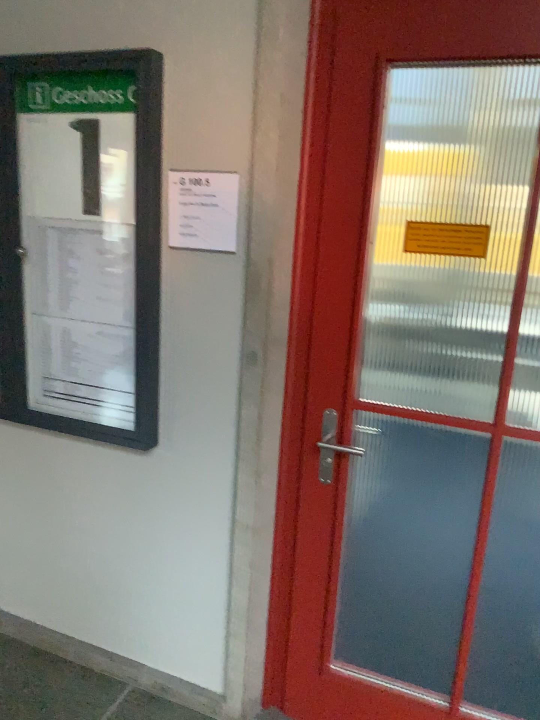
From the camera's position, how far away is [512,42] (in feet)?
4.44

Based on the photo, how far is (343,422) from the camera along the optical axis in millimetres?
1683

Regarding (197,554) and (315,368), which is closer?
(315,368)

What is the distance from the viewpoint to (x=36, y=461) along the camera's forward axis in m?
2.08

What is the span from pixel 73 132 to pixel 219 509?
1206 millimetres

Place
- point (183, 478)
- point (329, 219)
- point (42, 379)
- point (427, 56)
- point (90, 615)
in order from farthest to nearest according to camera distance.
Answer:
1. point (90, 615)
2. point (42, 379)
3. point (183, 478)
4. point (329, 219)
5. point (427, 56)

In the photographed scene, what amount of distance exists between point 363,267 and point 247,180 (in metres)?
0.38

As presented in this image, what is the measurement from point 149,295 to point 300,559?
92 cm

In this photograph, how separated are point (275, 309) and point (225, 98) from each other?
1.87 ft

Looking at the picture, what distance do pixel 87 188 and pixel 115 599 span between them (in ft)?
4.50

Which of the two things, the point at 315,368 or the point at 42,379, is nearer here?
the point at 315,368

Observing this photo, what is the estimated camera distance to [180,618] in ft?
6.49

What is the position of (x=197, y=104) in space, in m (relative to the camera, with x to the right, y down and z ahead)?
(-0.19, -0.67, 1.60)

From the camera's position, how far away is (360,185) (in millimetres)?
1533

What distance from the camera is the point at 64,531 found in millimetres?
2094

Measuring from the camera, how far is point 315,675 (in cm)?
188

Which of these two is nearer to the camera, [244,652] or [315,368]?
[315,368]

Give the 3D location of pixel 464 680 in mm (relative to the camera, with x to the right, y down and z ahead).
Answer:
(563, 947, 1720)

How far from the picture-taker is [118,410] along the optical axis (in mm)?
1893

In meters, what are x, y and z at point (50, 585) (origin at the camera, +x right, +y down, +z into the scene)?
(-0.79, 0.85, 2.17)

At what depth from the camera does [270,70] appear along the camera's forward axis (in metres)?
1.47

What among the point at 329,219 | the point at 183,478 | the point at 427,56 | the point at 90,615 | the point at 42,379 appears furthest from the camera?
the point at 90,615

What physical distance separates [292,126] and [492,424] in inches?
35.8
